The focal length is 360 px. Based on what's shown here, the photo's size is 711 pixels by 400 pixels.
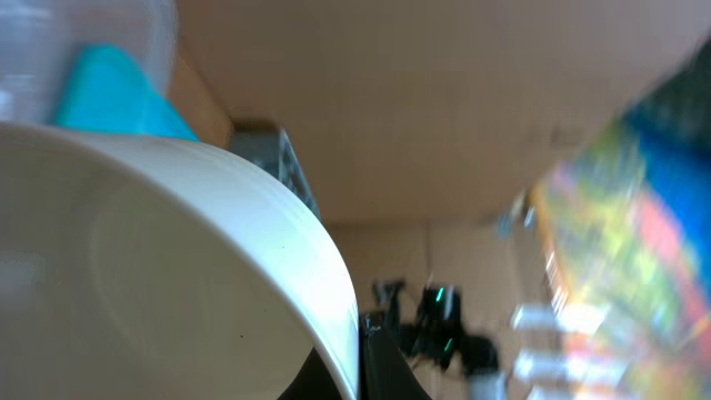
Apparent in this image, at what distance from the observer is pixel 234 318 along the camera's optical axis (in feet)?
0.383

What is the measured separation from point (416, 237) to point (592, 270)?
2.115 feet

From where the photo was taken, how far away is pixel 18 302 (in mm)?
104

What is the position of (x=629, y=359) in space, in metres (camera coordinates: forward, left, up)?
(1.179, -0.903, -0.523)

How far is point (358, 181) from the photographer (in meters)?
0.971

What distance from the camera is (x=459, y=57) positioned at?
546mm

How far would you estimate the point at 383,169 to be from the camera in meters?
0.900

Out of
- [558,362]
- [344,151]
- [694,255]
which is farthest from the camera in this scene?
[694,255]

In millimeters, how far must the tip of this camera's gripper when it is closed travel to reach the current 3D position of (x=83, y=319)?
83

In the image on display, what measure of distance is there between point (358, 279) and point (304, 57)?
863mm

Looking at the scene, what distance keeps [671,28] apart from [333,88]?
491 mm

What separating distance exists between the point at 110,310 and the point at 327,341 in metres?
0.087

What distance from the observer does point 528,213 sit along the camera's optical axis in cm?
134.7

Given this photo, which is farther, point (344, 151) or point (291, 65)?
point (344, 151)

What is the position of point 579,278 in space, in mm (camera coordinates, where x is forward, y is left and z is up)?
(1273, -794, -275)

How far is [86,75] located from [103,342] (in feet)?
1.051

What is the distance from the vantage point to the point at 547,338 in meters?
1.198

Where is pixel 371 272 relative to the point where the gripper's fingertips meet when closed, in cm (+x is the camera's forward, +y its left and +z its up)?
(116.2, -5.5, -21.6)

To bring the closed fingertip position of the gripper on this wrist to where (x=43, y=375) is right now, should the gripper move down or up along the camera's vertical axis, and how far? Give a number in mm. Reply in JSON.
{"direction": "down", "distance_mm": 19}

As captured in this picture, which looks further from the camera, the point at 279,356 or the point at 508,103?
the point at 508,103

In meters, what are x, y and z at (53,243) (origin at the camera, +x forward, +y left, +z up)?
(0.103, 0.087, -0.012)

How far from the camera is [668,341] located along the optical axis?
120.2cm

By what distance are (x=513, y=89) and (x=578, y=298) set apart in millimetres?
966

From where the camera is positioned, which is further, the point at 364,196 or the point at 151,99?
the point at 364,196

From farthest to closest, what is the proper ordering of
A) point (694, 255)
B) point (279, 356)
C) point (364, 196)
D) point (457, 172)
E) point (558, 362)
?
point (694, 255)
point (558, 362)
point (364, 196)
point (457, 172)
point (279, 356)

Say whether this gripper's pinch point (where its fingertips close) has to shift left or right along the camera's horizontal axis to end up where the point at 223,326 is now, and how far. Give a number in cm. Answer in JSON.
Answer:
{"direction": "left", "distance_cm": 4.2}

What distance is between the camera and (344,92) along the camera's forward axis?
0.622m
